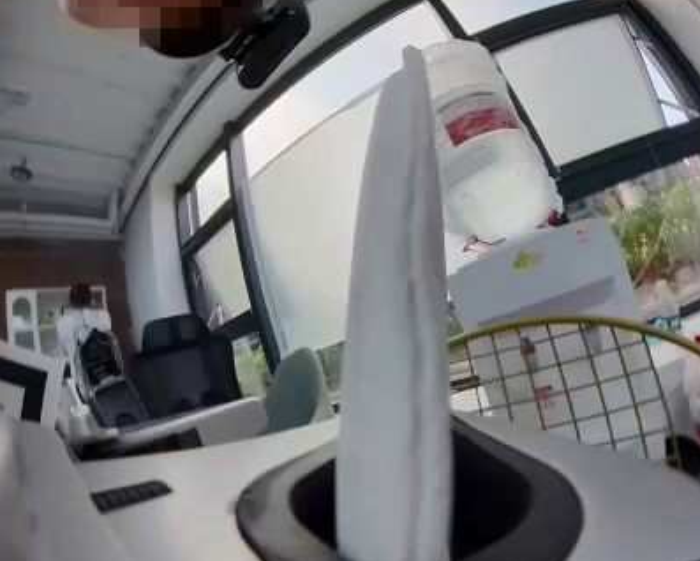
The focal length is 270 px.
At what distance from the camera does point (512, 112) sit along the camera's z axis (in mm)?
419

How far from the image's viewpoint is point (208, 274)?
2320mm

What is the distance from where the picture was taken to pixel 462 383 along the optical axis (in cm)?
103.0

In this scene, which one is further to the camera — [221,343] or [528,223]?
[221,343]

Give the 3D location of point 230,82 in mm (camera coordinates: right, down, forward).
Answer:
(-905, -1362, 1612)

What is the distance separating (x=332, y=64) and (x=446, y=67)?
4.857 ft

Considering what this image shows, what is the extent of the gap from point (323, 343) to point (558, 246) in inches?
55.52

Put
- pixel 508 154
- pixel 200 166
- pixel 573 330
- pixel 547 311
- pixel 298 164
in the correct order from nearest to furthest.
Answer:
pixel 573 330 → pixel 547 311 → pixel 508 154 → pixel 298 164 → pixel 200 166

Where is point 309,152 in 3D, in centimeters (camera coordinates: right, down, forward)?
(-27.1, -78.0, 157.8)

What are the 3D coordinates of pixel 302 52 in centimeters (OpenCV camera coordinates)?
(-40.4, -154.4, 152.8)

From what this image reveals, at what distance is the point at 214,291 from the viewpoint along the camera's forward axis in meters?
2.294

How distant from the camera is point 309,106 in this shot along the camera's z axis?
1606 millimetres

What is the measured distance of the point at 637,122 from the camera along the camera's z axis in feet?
2.085

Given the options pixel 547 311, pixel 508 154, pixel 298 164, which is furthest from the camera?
pixel 298 164

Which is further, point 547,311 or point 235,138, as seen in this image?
point 235,138

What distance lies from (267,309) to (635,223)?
2.050 meters

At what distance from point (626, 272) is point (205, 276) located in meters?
2.708

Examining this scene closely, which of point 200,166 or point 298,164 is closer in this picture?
point 298,164

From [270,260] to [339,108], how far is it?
104.5 centimetres

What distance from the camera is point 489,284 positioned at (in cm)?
39.0

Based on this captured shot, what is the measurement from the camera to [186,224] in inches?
96.67

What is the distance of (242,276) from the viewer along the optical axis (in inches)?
80.03

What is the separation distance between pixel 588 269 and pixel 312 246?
1.417 m
